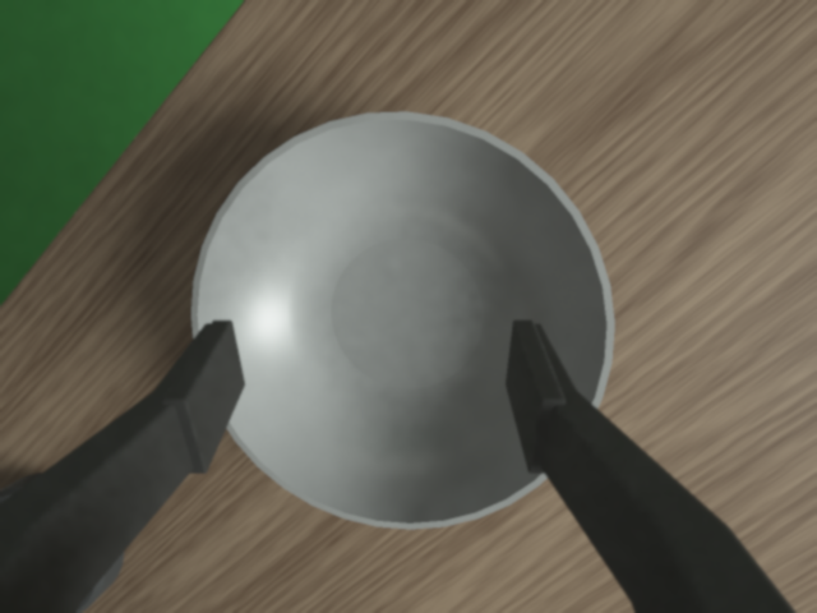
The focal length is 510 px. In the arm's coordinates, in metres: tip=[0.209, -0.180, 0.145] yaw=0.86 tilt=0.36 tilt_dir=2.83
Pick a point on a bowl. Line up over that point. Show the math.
Bowl: pixel (398, 313)
Spot straight below the gripper: (419, 292)
Gap right in the picture ≈ -0.011 m
Gap up in the picture ≈ -0.011 m
Picture right, in the arm's axes = (cos(yaw), sin(yaw)) = (cos(0.86), sin(0.86)) = (0.652, 0.758)
Picture up, in the arm's axes = (-sin(yaw), cos(yaw)) = (-0.758, 0.652)
Move = gap right × picture right + gap up × picture up = -0.011 × (0.652, 0.758) + (-0.011) × (-0.758, 0.652) = (0.001, -0.016) m
Goal = tip + move = (0.209, -0.180) + (0.001, -0.016) = (0.210, -0.196) m
Length of the move = √(0.001² + (-0.016)²) = 0.016 m
Lined up already (within 0.02 m)? 0.016 < 0.02, so yes
